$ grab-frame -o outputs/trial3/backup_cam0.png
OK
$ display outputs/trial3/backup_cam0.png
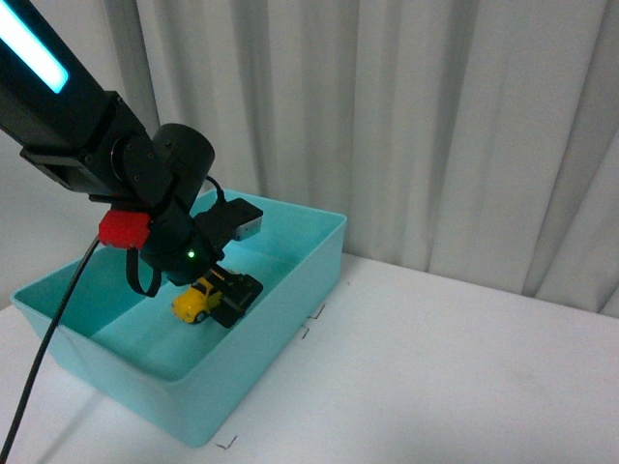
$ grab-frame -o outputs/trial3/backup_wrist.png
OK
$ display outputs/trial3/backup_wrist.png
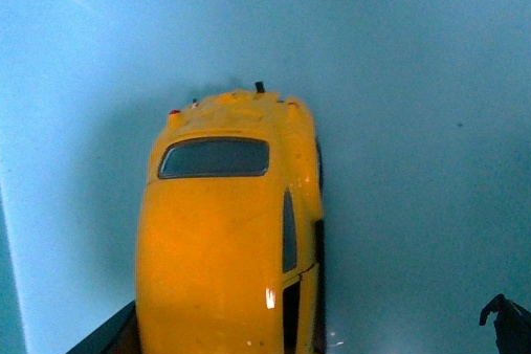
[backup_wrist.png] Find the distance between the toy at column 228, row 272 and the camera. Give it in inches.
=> Maybe 3 in.
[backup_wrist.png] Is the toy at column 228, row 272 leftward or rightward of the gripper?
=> Left!
